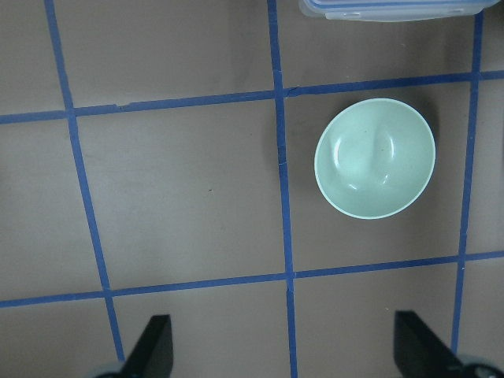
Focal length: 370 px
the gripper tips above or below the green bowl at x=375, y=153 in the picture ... below
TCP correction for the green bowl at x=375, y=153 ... 137 millimeters to the right; 68 millimeters up
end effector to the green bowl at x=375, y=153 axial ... 302 millimeters
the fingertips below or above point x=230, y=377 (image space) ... above
